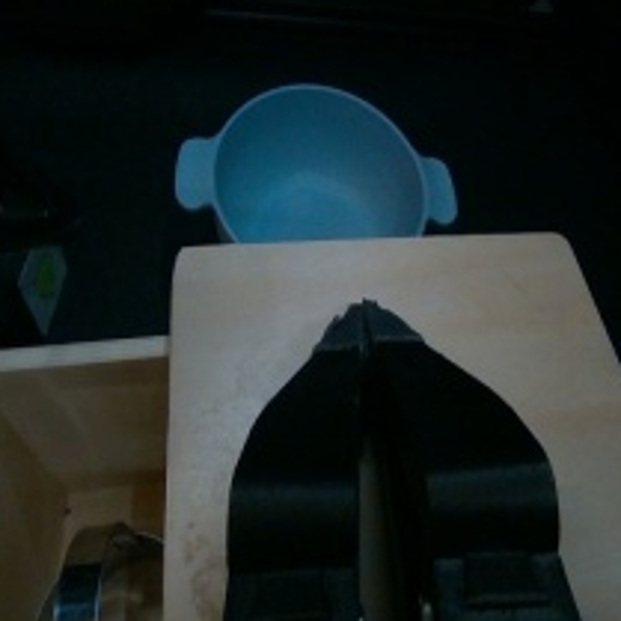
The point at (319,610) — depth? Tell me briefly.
From the lens, the point at (319,610) is about 6.8 cm away.
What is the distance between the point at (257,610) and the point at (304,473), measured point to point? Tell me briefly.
Straight-line distance, the point at (257,610) to the point at (304,473): 1.6 cm.
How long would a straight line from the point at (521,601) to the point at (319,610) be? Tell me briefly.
Measured point to point, the point at (521,601) and the point at (319,610) are 2.9 cm apart.
